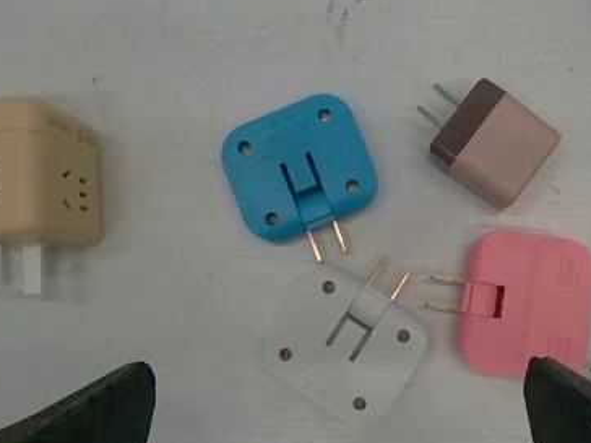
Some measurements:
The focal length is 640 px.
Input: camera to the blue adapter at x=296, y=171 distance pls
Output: Roughly 11.5 inches.
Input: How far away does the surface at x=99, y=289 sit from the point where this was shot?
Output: Roughly 12.5 inches.
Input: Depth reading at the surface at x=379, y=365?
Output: Roughly 10.8 inches.
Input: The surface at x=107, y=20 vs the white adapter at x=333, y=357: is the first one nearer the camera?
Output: No.
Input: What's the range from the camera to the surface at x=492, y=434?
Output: Roughly 10.9 inches.
